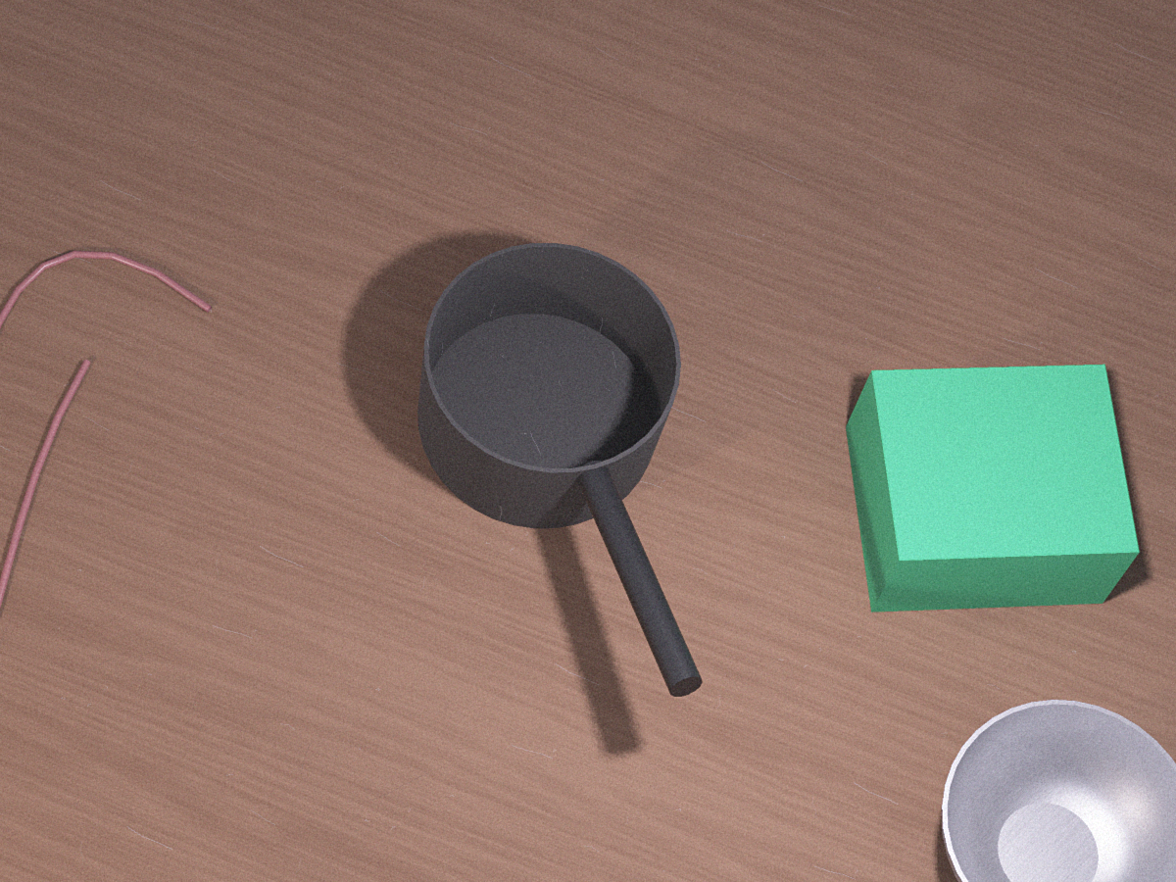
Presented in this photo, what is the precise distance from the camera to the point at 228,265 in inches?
82.04

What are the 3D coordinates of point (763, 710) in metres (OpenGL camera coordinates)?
(0.116, -0.178, -1.989)

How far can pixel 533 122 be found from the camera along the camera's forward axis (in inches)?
85.19

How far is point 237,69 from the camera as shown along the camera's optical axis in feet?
7.064

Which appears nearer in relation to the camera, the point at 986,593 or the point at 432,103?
the point at 986,593

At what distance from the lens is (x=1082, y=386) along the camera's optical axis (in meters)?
2.022

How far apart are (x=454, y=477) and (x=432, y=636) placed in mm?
108

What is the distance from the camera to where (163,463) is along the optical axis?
6.605 feet

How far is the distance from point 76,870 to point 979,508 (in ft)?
2.052

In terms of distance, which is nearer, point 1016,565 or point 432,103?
point 1016,565

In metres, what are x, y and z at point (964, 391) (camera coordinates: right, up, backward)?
(0.252, 0.033, -2.009)

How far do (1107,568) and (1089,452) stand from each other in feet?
0.257

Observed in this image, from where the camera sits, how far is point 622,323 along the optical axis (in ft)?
6.765

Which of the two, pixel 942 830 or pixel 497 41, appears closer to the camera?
pixel 942 830

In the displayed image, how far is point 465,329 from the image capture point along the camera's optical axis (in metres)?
2.074

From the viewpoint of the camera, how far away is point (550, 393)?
6.781ft

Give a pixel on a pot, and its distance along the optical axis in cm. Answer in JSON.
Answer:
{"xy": [557, 400], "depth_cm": 206.5}

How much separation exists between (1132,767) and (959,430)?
248 millimetres
